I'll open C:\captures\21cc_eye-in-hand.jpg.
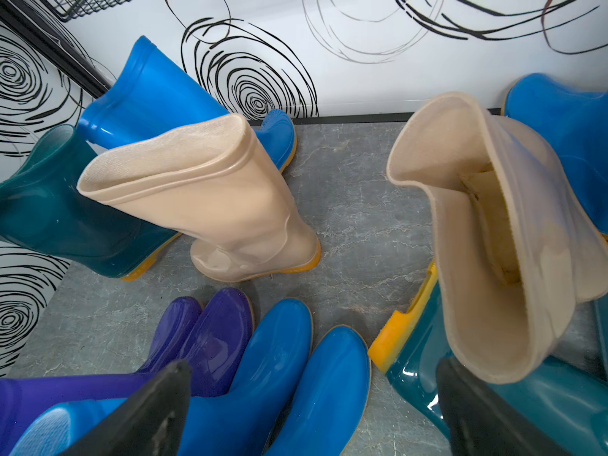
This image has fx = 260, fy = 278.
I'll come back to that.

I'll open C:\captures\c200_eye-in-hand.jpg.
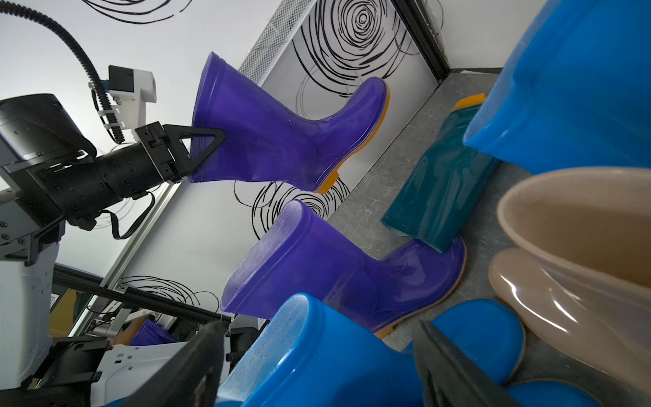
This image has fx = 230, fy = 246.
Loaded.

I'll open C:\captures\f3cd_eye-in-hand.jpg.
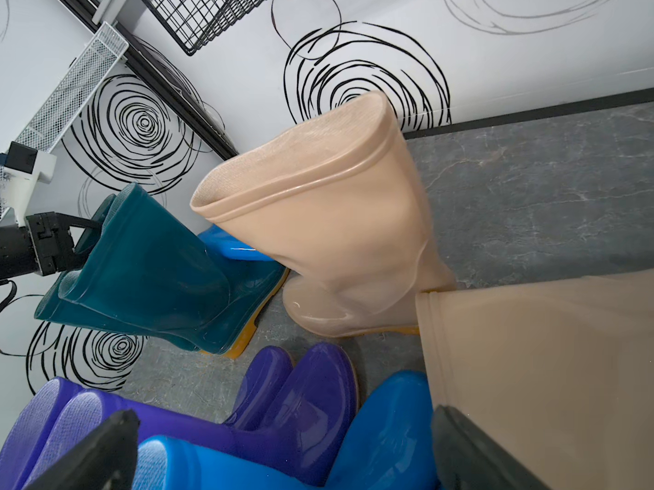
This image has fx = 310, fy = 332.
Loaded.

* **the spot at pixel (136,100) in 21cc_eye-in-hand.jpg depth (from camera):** 325 millimetres
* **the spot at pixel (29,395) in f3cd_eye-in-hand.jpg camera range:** 556 millimetres
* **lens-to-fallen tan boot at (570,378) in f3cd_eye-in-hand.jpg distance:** 230 millimetres
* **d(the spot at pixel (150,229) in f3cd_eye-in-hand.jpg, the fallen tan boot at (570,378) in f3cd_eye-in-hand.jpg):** 419 millimetres
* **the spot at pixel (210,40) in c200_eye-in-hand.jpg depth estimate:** 480 millimetres
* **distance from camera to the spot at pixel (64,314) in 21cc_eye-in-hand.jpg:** 571 millimetres
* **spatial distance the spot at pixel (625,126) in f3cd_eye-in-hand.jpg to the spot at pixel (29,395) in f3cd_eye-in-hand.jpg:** 1030 millimetres
